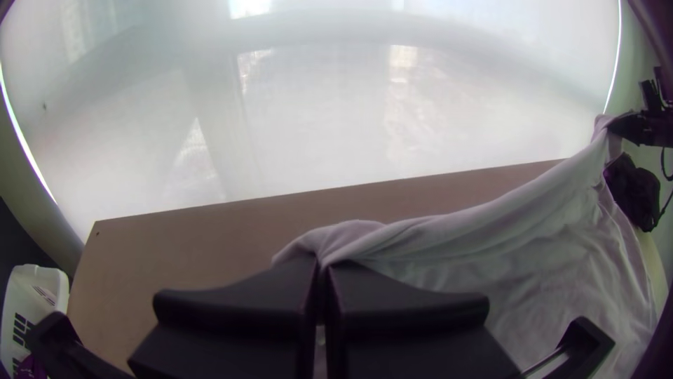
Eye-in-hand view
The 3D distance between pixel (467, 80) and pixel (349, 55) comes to 20.8 cm.
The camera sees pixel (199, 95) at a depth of 28.1 cm.
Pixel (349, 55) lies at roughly 27.7 cm from the camera.
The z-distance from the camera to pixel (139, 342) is 14.3 cm.
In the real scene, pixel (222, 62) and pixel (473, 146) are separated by 45.3 cm, point to point.
